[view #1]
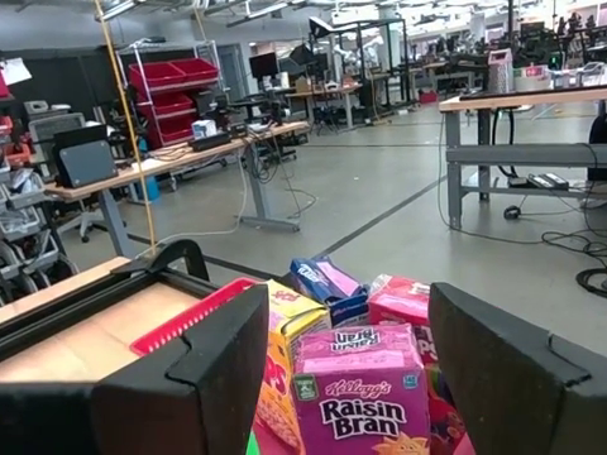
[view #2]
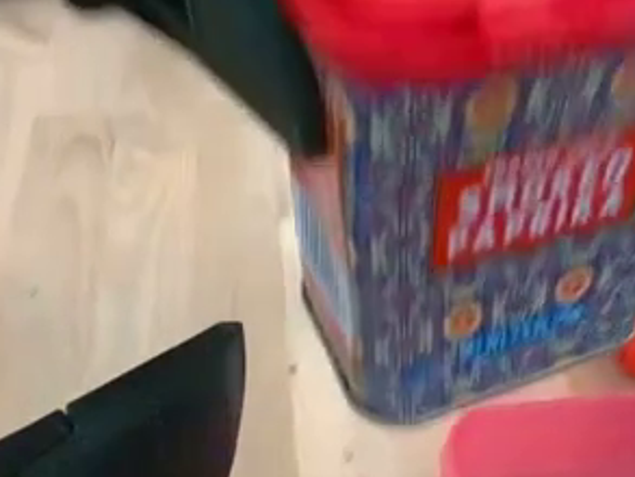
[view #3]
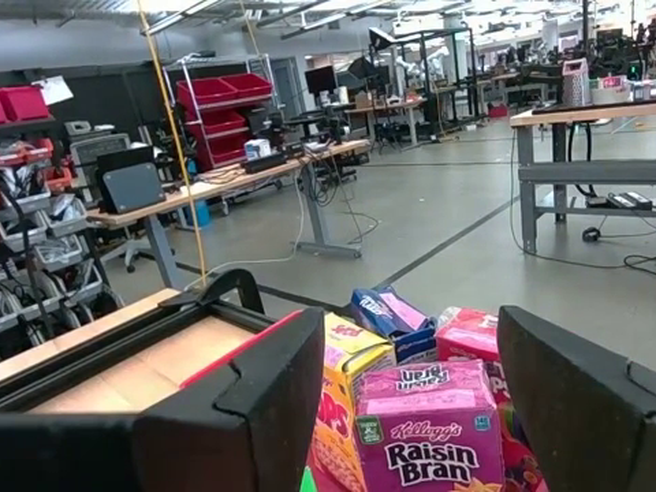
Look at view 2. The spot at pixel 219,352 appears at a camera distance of 0.10 m.
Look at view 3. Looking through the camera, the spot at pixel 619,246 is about 2.40 m away.
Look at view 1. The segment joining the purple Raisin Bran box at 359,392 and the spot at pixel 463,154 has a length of 2.49 m.
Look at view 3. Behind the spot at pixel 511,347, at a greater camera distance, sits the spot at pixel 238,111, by 4.93 m.
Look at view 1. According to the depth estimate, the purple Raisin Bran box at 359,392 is 0.22 m from the camera.
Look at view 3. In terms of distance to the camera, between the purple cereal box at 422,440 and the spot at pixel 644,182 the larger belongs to the spot at pixel 644,182.
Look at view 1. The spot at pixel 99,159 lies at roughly 2.02 m from the camera.
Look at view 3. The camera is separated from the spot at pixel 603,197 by 2.49 m.
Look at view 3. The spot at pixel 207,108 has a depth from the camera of 4.70 m.
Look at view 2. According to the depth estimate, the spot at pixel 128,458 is 0.07 m from the camera.
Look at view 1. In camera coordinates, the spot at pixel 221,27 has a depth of 5.21 m.
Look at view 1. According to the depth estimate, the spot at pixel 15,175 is 1.82 m from the camera.
